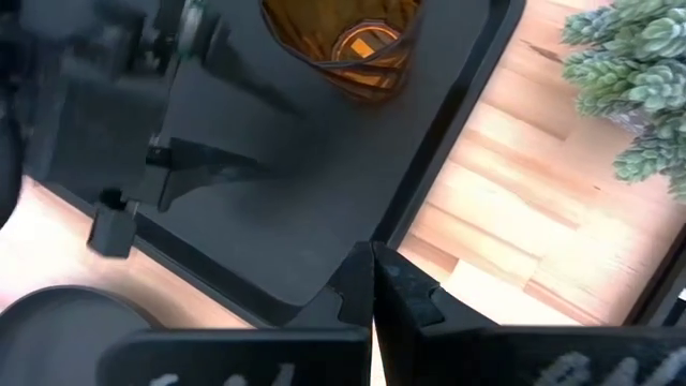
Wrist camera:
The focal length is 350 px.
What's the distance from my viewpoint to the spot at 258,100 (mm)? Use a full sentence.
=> The spot at 258,100 sits 307 millimeters from the camera.
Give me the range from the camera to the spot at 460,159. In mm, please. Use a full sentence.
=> The spot at 460,159 appears at a camera distance of 271 millimeters.
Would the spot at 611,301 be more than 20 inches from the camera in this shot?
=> No
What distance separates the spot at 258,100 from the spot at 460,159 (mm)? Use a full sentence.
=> The distance separating the spot at 258,100 and the spot at 460,159 is roughly 179 millimeters.
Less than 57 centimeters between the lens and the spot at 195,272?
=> Yes
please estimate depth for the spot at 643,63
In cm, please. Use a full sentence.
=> Relative to the camera, the spot at 643,63 sits at a depth of 16.4 centimeters.
